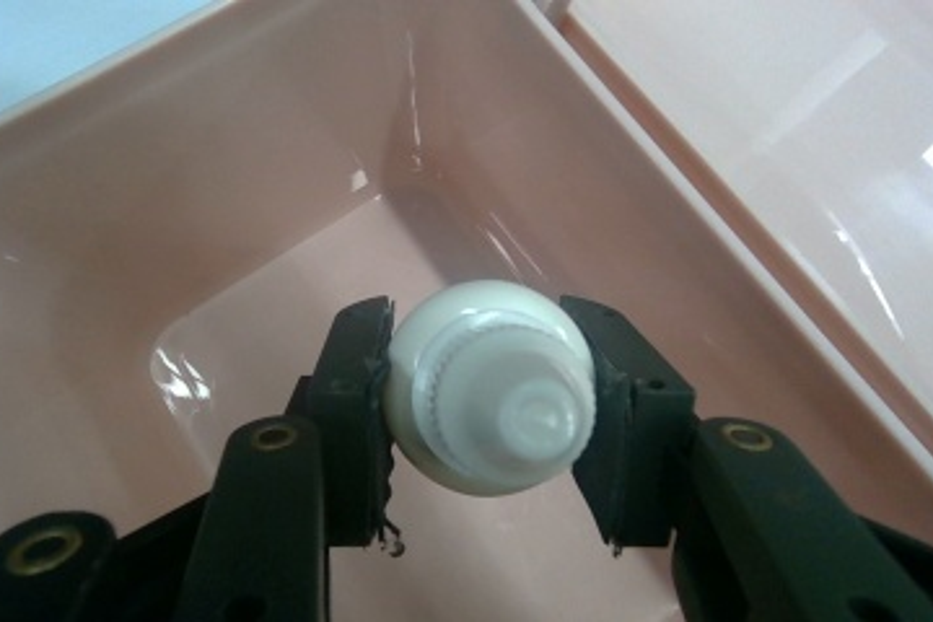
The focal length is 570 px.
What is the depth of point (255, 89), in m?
0.155
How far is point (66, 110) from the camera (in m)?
0.127
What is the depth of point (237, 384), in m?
0.232
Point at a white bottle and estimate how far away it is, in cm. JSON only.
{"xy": [488, 390], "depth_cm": 7.4}
